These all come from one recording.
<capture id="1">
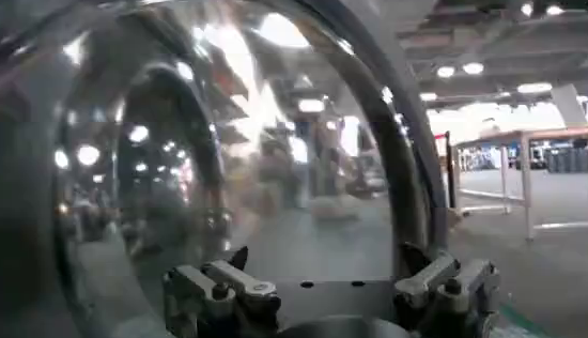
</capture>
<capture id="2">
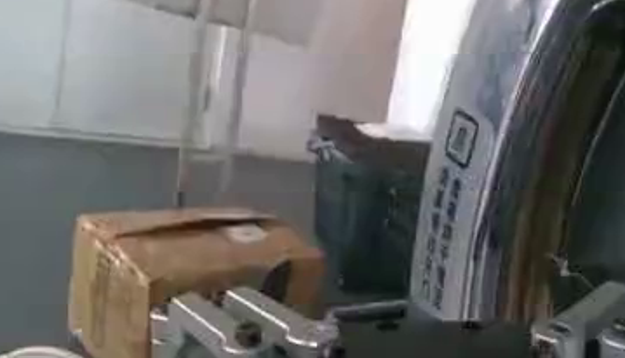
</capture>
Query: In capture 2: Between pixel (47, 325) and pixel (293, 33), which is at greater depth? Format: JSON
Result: {"estimate": "pixel (293, 33)"}
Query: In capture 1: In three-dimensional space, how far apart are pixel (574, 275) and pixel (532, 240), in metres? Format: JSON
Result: {"estimate_m": 0.82}
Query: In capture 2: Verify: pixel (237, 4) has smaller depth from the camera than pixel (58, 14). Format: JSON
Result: {"estimate": true}
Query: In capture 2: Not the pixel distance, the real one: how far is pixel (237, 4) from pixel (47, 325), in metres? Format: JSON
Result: {"estimate_m": 0.84}
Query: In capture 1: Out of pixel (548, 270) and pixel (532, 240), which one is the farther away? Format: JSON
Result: {"estimate": "pixel (532, 240)"}
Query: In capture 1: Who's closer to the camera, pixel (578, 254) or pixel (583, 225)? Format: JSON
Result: {"estimate": "pixel (578, 254)"}
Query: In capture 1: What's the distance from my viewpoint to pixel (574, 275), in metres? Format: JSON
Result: {"estimate_m": 1.77}
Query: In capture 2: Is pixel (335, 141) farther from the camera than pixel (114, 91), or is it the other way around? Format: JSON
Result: {"estimate": "pixel (114, 91)"}
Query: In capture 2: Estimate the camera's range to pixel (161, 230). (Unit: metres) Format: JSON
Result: {"estimate_m": 1.14}
